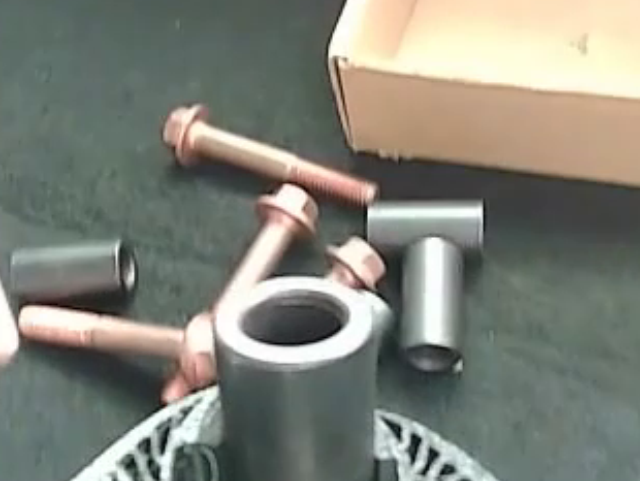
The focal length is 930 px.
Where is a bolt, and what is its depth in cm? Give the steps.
Location: (193, 137)
Endpoints: (167, 123), (334, 199)
Size in the image = sqrt((334 - 167)**2 + (199 - 123)**2) = 183 px
Physical size ~ 6.3 cm
Depth = focal length * physical size / size in the image = 930 * 6.3 / 183 = 32.0 cm
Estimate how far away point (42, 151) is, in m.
0.341
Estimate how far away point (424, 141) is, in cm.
30.6
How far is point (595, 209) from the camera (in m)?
0.294
